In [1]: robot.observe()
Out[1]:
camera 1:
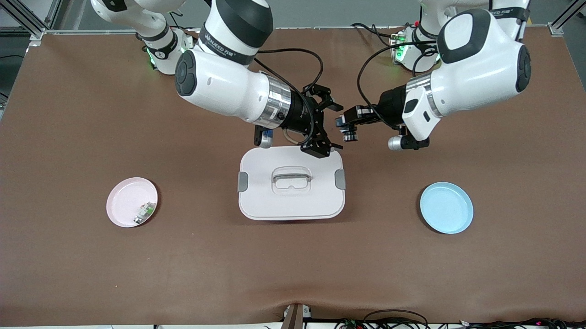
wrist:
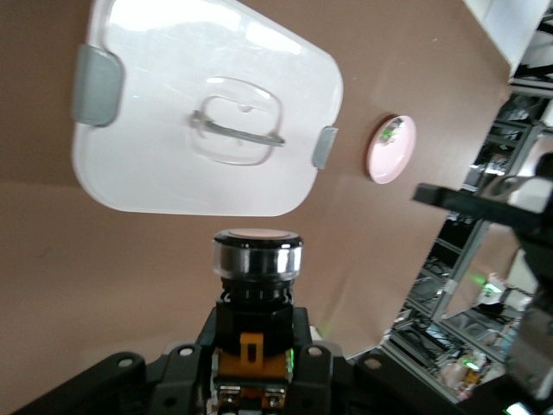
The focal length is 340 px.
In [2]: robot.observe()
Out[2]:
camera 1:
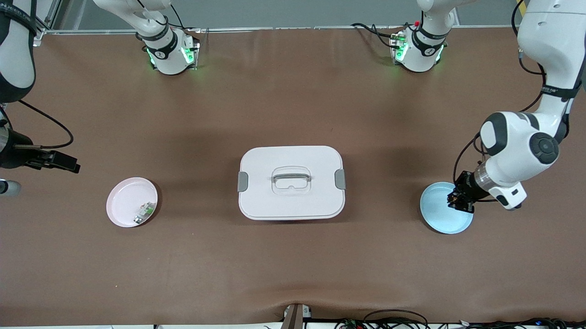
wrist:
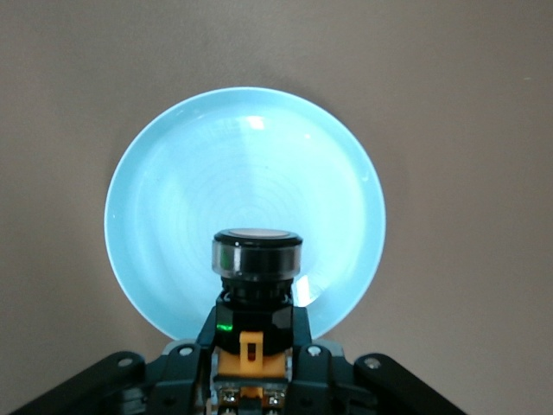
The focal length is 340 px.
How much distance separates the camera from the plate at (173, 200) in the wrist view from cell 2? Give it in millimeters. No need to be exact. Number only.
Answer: 229
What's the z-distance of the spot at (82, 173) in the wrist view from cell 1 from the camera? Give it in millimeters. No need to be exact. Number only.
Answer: 315
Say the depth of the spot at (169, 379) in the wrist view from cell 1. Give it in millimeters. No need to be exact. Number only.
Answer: 101
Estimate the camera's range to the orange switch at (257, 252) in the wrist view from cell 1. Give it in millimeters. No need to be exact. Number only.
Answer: 121
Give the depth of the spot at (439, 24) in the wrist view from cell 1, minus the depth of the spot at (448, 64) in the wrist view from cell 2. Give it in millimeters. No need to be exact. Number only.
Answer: 568
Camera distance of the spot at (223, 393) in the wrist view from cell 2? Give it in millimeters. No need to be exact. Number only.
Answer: 117
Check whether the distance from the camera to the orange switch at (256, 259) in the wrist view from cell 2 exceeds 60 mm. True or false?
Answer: True
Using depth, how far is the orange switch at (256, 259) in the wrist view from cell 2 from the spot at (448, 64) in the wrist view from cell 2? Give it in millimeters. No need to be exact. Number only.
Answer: 209
